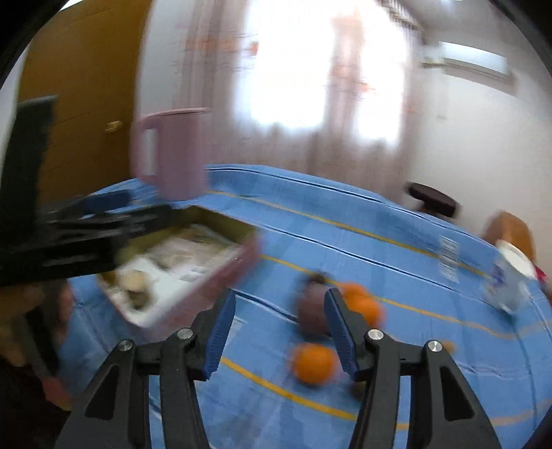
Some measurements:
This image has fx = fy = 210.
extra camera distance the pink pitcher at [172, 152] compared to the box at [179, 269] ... 14.1 centimeters
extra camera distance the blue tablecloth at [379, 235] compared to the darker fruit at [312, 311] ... 19.2 centimeters
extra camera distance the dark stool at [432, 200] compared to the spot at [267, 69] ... 63.4 centimeters
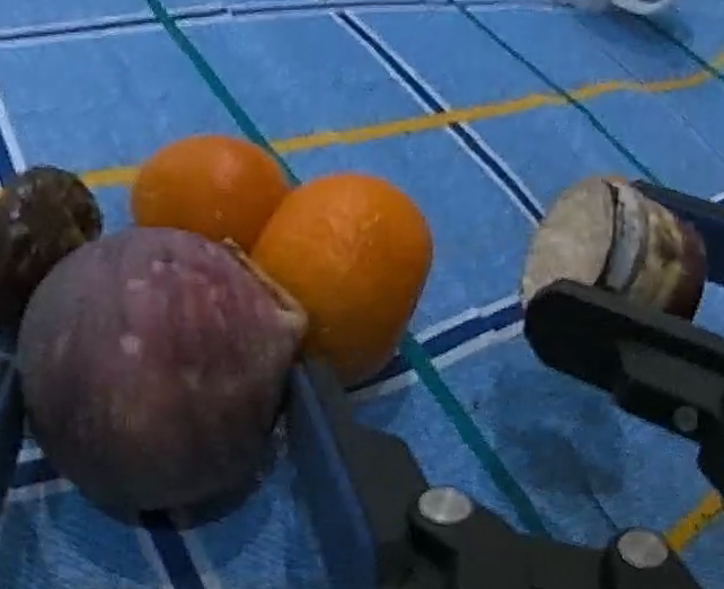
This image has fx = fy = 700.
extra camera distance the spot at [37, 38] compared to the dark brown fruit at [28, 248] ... 8.6 centimeters
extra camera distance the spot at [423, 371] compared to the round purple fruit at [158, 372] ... 7.4 centimeters
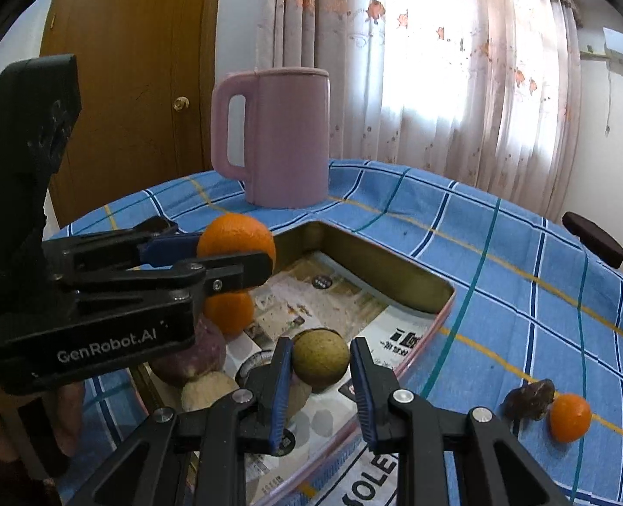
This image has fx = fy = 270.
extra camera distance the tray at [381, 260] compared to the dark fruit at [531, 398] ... 11.4 centimeters
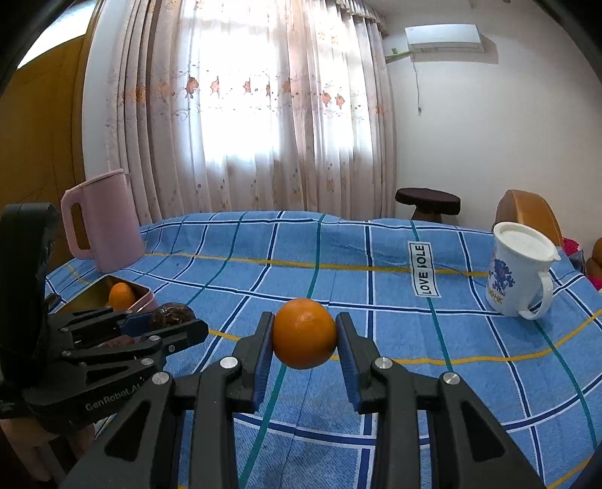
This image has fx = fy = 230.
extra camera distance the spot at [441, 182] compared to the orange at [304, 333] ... 183.0 centimeters
